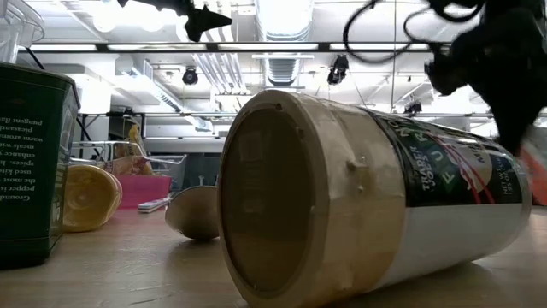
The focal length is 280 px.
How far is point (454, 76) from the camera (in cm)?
34.3
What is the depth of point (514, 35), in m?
0.231
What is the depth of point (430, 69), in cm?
34.5
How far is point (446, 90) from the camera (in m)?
0.369
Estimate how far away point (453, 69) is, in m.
0.330
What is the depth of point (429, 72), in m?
0.349
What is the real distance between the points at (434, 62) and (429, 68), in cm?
1.1
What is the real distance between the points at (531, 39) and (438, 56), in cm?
10.4
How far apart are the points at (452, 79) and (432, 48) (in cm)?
4.9
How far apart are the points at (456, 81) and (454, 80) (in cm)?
0.5
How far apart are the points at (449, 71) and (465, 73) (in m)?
0.023
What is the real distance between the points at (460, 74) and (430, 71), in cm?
3.3
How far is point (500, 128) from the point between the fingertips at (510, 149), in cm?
2.4
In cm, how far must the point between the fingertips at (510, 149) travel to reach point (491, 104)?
5.0
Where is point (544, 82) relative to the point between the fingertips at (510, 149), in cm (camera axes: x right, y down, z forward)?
1.6, -6.5, -2.1
